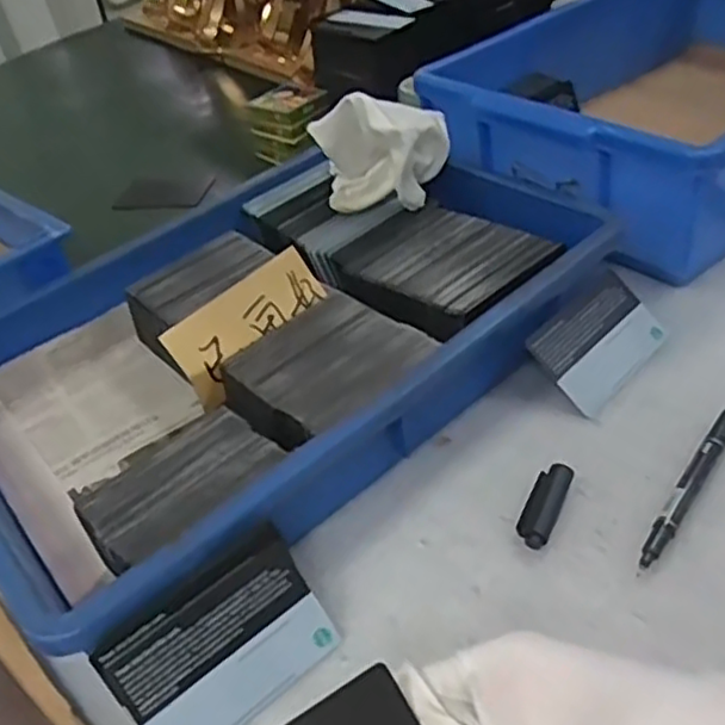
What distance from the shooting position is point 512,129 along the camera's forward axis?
503 millimetres

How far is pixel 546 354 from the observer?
41.6 centimetres

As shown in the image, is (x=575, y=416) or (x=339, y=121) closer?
(x=575, y=416)

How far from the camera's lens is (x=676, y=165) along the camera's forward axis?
425mm

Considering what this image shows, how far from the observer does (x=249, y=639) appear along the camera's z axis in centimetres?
32.6

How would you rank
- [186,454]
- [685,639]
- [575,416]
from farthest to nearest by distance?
[575,416]
[186,454]
[685,639]

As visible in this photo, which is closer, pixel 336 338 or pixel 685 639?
pixel 685 639

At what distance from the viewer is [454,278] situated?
43.3cm

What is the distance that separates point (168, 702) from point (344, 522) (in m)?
0.117

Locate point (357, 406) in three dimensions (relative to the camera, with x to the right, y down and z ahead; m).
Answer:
(-0.003, 0.021, 0.367)

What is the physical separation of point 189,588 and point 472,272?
22.9 cm

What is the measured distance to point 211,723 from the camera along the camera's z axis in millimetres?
314

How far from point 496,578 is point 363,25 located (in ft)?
1.583

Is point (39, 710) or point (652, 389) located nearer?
point (39, 710)

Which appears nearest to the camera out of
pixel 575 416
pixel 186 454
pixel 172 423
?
pixel 186 454

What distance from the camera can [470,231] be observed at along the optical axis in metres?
0.463

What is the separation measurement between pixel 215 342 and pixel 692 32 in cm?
54.9

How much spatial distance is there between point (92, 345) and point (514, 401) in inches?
10.89

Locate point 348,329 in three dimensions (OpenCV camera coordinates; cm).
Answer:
(-0.7, -1.8, 41.8)

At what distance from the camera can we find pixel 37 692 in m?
0.334

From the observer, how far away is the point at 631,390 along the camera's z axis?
1.380ft

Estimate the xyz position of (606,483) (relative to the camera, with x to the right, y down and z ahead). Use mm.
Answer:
(120, 59, 379)

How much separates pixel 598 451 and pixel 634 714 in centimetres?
19.5
